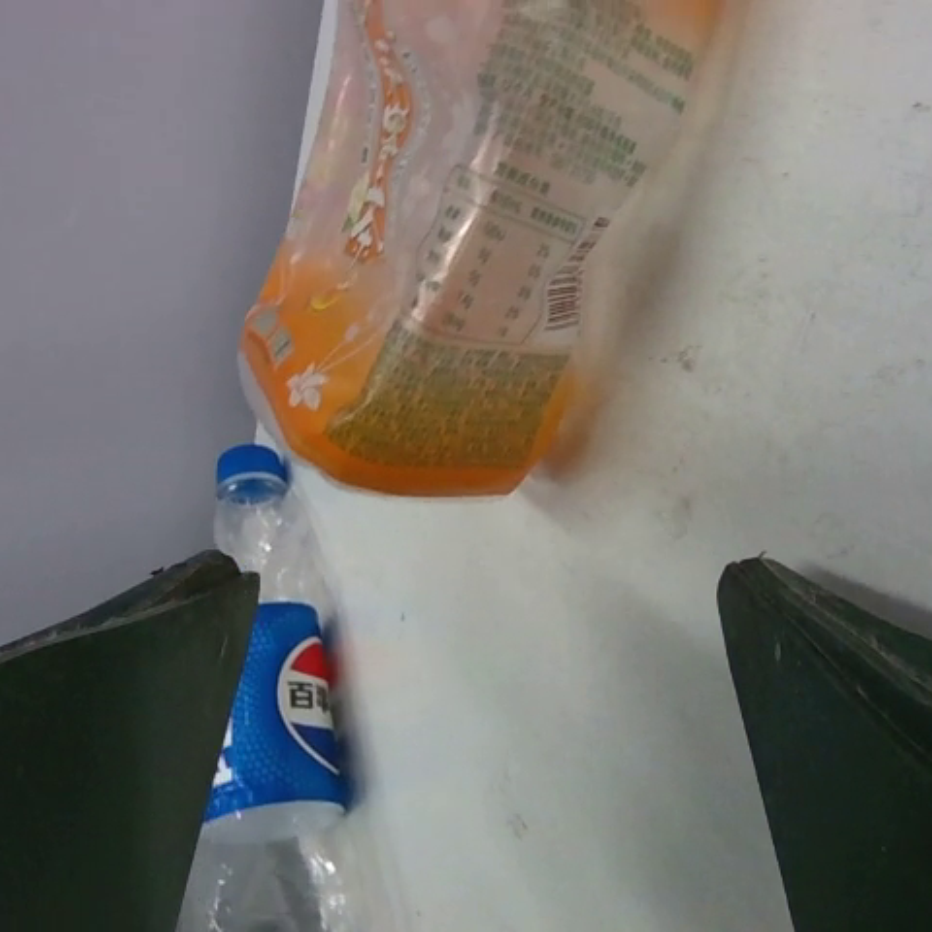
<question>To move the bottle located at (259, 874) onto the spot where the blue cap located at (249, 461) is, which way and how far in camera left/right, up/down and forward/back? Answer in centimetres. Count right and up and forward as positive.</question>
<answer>[-3, 15, 9]</answer>
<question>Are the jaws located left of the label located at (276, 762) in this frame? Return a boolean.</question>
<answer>false</answer>
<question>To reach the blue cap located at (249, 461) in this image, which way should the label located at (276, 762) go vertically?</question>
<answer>up</answer>
